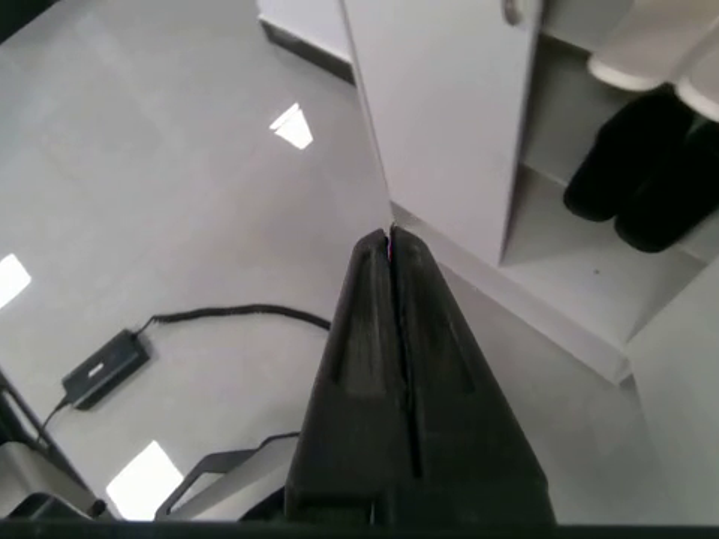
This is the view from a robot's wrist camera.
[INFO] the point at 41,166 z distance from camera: 5.1 ft
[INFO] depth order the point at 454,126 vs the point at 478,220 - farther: the point at 478,220
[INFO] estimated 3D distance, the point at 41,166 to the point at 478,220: 4.7 ft
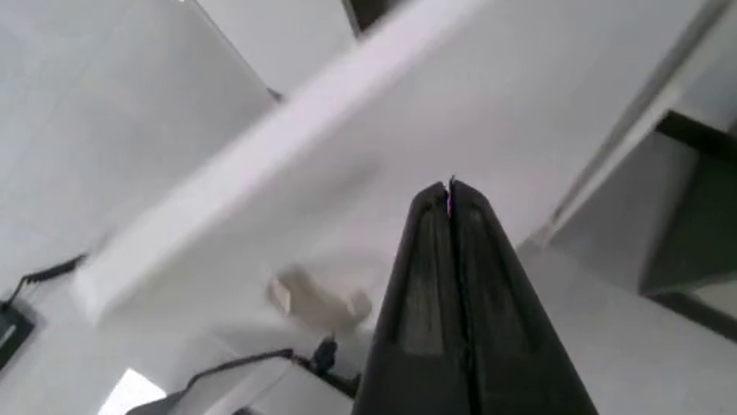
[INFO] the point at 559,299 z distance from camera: 2.9 ft
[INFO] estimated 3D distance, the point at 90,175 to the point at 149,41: 1.1 ft
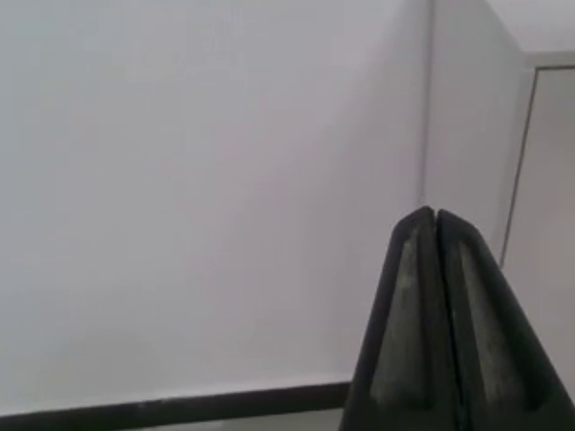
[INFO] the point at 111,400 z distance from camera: 3.3 ft
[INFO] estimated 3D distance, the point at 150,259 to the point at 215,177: 0.5 ft
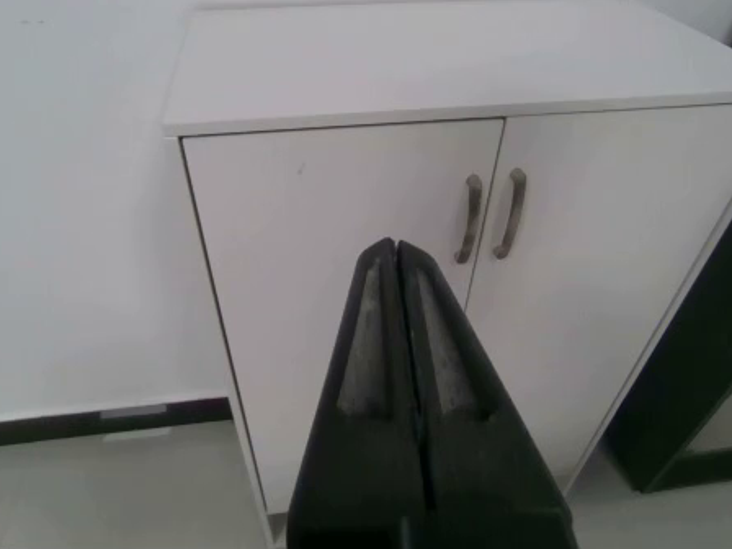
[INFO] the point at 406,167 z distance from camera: 1.5 ft
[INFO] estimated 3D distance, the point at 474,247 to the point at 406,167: 0.4 ft
